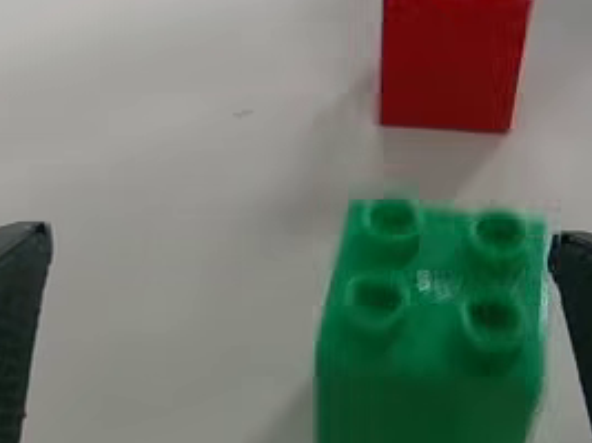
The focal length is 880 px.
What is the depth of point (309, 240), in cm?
18.7
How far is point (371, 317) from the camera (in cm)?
12.7
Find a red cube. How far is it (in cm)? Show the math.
Location: (457, 25)
Edge pixels: (383, 17), (527, 28)
Apparent size = √((527 − 383)² + (28 − 17)²) = 144 px
Real size ≈ 3.1 cm
Depth = focal length × real size / apparent size = 880 × 3.1 / 144 = 18.9 cm
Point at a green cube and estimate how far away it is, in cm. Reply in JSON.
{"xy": [431, 377], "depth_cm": 12.1}
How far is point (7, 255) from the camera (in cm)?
8.8
